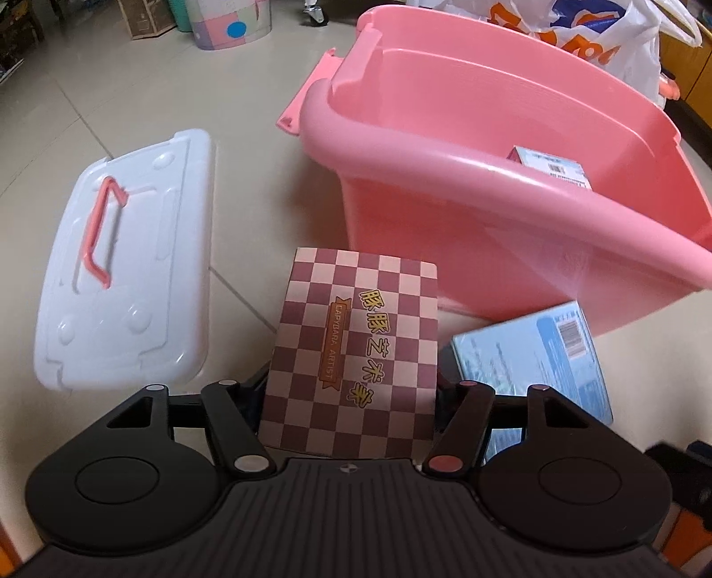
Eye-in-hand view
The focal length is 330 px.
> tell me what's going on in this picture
a black gripper is holding or reaching for a checkered box with yellow chinese characters on it, above a tiled floor. next to it are an open pink bin with a small box inside, a light blue box, and a white lid lying on the floor. there's also a white plastic bag with orange markings in the back.
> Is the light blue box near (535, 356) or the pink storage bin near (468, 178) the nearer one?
pink storage bin
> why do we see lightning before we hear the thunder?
light travels much faster than sound, so the flash reaches us first.
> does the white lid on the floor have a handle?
yes, there's a pink handle on it.
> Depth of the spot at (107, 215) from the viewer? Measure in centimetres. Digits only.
27.5
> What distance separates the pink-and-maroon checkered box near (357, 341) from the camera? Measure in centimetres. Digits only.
12.2
